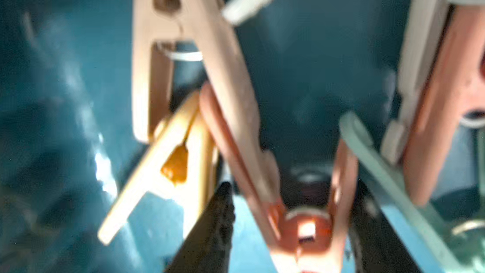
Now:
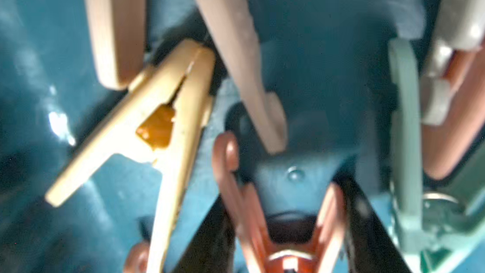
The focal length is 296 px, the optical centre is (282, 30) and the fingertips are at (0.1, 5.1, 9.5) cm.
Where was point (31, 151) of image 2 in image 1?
[82, 190]
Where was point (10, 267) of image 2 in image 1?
out of view
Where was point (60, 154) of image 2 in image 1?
[102, 195]
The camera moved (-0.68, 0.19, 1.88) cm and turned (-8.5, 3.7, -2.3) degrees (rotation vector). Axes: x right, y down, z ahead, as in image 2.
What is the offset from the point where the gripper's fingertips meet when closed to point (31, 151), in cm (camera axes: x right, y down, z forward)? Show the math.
In image 1: (82, 190)
Lens distortion: small
With the camera's turn undone = (82, 190) rotated by (8.5, -3.7, 2.3) degrees = (62, 135)
Shift in x = 62 − 31 = 31 px
Pixels from centre = 62 − 282 = -220 px
Depth = (focal length × move right − pixels from centre × move ahead) / shift = (296 × (-0.68) − (-220) × 1.88) / 31 = (-201.28 − (-413.6)) / 31 = 212.32 / 31 = 6.8 cm
Right of the camera ≈ -5.8 cm
Down from the camera ≈ 2.6 cm
From the fingertips = (right, down, depth) − fingertips = (-5.8, 2.6, 6.8) − (0.1, 5.1, 9.5) = (-5.9, -2.5, -2.7) cm
Between the fingers? no
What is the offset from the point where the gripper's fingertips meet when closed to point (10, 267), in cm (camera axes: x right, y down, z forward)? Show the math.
In image 1: out of view, so can't triangulate
Depth ≈ 7.5 cm
Right of the camera ≈ -6.9 cm
Down from the camera ≈ 5.6 cm
From the fingertips = (right, down, depth) − fingertips = (-6.9, 5.6, 7.5) − (0.1, 5.1, 9.5) = (-7.0, 0.5, -2.0) cm
Between the fingers? no
